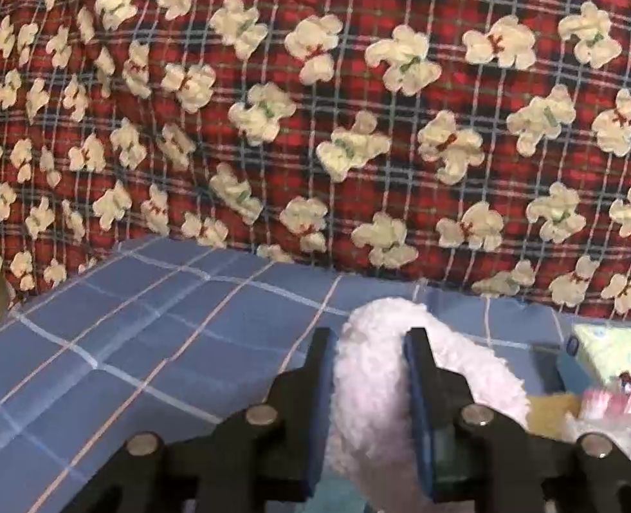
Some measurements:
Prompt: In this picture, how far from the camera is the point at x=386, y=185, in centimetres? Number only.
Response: 41.0

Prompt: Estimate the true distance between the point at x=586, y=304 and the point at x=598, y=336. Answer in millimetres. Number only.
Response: 177

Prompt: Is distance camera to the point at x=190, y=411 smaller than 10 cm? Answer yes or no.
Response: No.

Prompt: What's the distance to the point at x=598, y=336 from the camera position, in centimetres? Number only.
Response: 27.4

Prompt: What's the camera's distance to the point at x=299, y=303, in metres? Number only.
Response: 0.402

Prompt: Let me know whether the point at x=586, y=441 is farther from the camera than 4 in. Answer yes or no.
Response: No.

